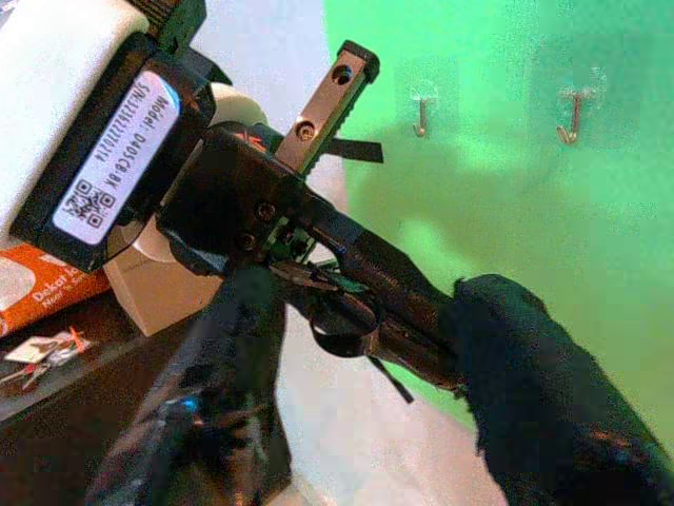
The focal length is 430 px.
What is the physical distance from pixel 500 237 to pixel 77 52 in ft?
0.898

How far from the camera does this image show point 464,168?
29.6 centimetres

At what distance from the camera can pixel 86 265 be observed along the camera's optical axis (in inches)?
3.42

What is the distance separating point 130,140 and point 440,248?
0.287 meters

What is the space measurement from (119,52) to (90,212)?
3.1 cm

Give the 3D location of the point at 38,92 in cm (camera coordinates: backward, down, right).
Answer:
(-7.9, -2.9, -5.6)

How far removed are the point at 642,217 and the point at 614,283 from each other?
44 millimetres

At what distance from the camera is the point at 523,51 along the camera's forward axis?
238 mm

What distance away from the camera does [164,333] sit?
67.8 centimetres

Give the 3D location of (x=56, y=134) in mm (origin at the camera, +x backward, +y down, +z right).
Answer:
(-85, -22, -56)

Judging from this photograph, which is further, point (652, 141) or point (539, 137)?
point (539, 137)

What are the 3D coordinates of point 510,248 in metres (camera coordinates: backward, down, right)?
(-0.293, 0.001, 0.120)

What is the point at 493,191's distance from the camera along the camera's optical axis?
11.26 inches

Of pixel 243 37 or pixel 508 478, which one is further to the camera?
pixel 243 37

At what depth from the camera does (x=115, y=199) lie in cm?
8.8

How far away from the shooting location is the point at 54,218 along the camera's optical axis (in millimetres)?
83

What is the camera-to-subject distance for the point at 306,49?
0.375 meters

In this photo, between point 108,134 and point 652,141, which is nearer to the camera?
point 108,134

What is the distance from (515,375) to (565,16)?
0.221 m

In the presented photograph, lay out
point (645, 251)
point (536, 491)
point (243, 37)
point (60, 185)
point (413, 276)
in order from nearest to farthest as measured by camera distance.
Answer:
point (536, 491), point (60, 185), point (413, 276), point (645, 251), point (243, 37)

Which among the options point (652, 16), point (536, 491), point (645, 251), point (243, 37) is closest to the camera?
point (536, 491)

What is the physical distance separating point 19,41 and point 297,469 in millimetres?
969

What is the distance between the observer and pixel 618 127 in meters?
0.218
